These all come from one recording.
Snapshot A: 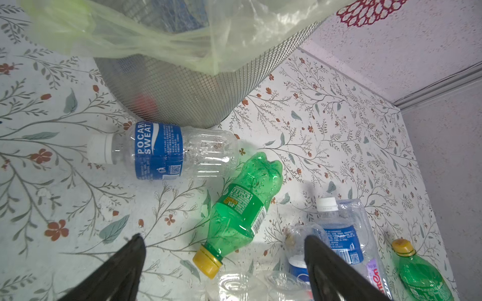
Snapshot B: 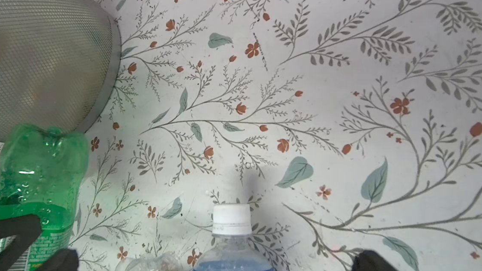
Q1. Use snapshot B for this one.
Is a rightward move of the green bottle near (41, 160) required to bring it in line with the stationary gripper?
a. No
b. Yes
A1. b

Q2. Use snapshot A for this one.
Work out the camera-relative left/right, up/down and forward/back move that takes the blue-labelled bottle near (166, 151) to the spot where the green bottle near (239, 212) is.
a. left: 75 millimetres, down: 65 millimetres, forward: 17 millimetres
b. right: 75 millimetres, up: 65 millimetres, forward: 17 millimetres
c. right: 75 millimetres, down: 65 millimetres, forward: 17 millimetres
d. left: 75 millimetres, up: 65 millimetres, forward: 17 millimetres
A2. c

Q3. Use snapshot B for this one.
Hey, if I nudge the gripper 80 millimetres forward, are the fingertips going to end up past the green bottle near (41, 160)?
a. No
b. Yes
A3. a

